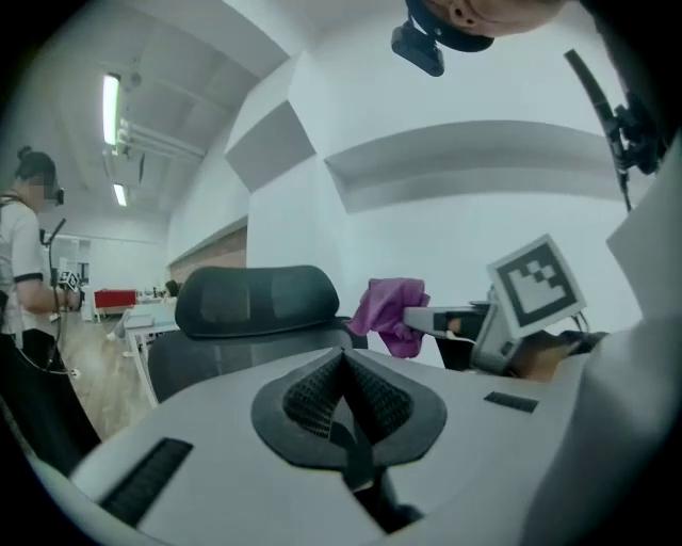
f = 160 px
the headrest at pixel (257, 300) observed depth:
378 mm.
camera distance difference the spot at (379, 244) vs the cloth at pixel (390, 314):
343 mm.
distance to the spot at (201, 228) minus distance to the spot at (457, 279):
813 mm.
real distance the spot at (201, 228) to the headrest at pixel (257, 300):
1523 mm.
